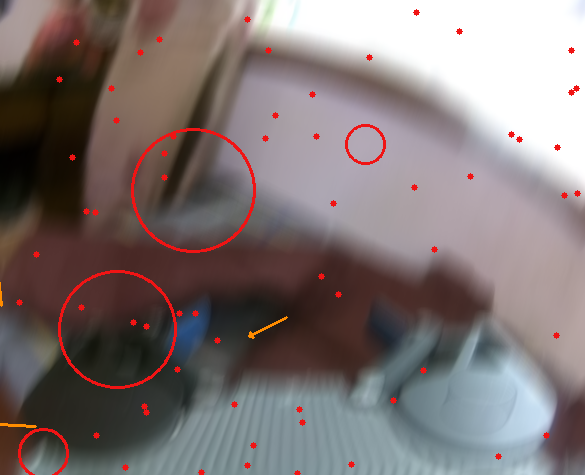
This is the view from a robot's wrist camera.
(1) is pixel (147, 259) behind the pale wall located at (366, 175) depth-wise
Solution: no
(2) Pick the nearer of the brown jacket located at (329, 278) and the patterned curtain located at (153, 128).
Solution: the brown jacket
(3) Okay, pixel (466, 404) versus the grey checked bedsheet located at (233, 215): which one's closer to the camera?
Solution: pixel (466, 404)
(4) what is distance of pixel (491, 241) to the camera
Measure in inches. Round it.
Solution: 19 inches
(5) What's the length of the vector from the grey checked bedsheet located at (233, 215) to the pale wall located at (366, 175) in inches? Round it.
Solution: 12 inches
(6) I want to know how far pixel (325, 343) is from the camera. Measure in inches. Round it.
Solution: 11 inches
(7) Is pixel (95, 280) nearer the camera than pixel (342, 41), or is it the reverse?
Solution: pixel (95, 280)
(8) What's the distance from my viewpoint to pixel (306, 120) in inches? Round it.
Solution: 23 inches
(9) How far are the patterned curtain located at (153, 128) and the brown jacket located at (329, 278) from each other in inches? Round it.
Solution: 18 inches
